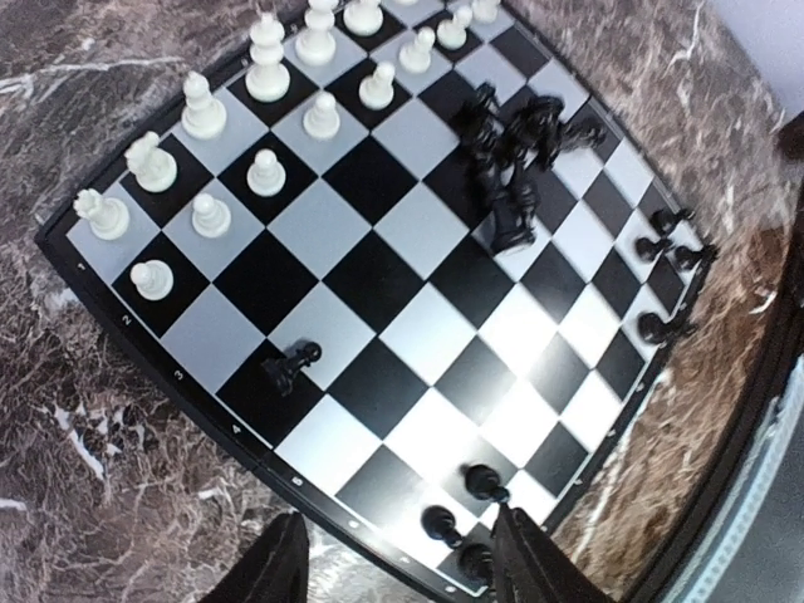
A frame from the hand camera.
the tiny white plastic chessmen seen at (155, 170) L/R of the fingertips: left
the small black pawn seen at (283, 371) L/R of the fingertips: left
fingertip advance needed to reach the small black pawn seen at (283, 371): 7 centimetres
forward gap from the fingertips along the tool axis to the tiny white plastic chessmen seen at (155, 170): 9 centimetres
